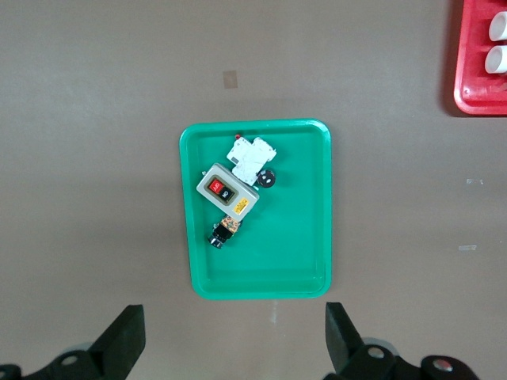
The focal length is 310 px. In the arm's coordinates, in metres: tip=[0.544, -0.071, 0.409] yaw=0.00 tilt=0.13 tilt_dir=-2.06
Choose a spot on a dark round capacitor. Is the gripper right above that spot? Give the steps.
Dark round capacitor: at (266, 180)
Where the gripper would land: (263, 186)
Offset right in the picture ≈ 0.005 m
Offset up in the picture ≈ 0.010 m
Picture right, in the arm's axes = (cos(yaw), sin(yaw)) = (cos(0.00), sin(0.00)) = (1.000, 0.000)
Picture up, in the arm's axes = (-sin(yaw), cos(yaw)) = (0.000, 1.000)
Move = offset right × picture right + offset up × picture up = 0.005 × (1.000, 0.000) + 0.010 × (0.000, 1.000) = (0.005, 0.010) m
Target = tip + move = (0.544, -0.071) + (0.005, 0.010) = (0.549, -0.061) m
Length of the move = √(0.005² + 0.010²) = 0.011 m
Lined up (within 0.02 m)? 0.011 < 0.02, so yes
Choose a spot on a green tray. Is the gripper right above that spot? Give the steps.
Green tray: at (277, 257)
Where the gripper would land: (263, 186)
Offset right in the picture ≈ 0.024 m
Offset up in the picture ≈ -0.151 m
Picture right, in the arm's axes = (cos(yaw), sin(yaw)) = (cos(0.00), sin(0.00)) = (1.000, 0.000)
Picture up, in the arm's axes = (-sin(yaw), cos(yaw)) = (0.000, 1.000)
Move = offset right × picture right + offset up × picture up = 0.024 × (1.000, 0.000) + (-0.151) × (0.000, 1.000) = (0.024, -0.151) m
Target = tip + move = (0.544, -0.071) + (0.024, -0.151) = (0.568, -0.222) m
Length of the move = √(0.024² + (-0.151)²) = 0.153 m
Lined up (within 0.02 m)? 0.153 ≥ 0.02, so no
